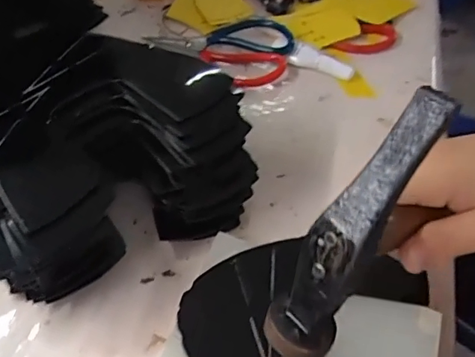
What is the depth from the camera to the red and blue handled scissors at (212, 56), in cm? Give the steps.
Edges: (148, 43), (274, 21)
Physical size across the view: about 15.4 cm
Apparent size = sqrt((274 - 148)^2 + (43 - 21)^2) = 128 px
Focal length: about 480 px
Distance = focal length * physical size / apparent size = 480 * 15.4 / 128 = 57.8 cm
